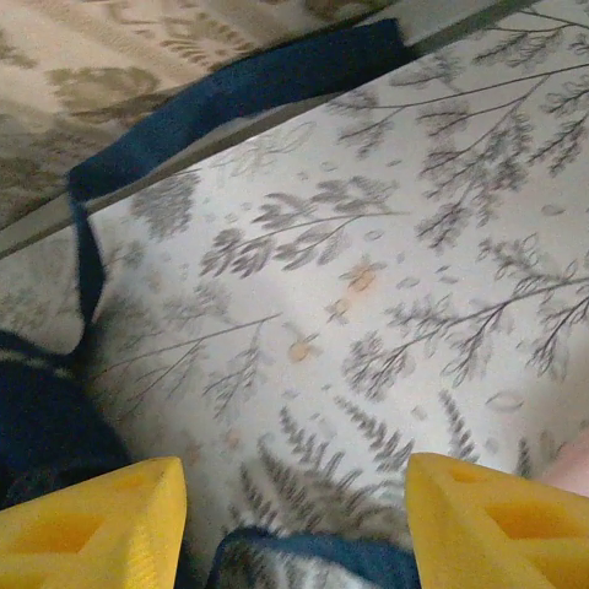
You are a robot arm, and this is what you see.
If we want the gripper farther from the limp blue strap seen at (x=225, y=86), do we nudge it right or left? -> Right.
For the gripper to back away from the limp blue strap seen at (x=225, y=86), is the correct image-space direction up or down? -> Down.
